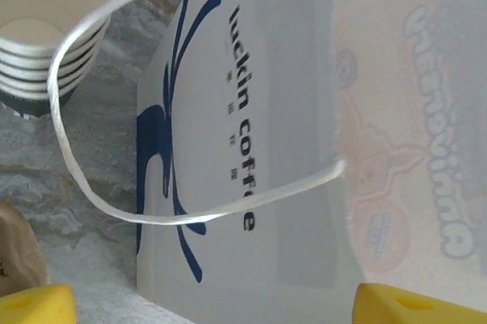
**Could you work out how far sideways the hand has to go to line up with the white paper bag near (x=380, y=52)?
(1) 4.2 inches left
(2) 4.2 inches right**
(2) 4.2 inches right

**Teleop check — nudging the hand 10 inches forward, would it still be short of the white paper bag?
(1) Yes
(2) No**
(2) No

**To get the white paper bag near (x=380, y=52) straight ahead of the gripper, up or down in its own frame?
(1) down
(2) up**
(2) up

